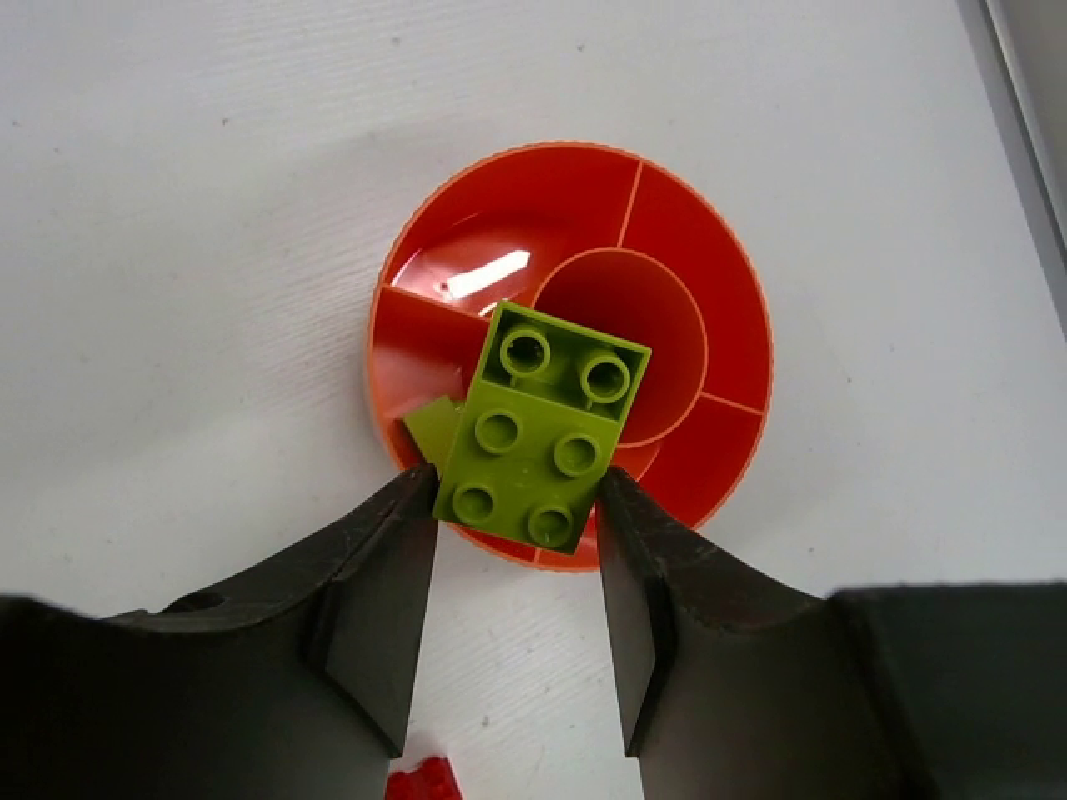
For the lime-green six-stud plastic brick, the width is 3.3 cm.
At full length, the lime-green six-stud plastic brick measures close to 4.8 cm.
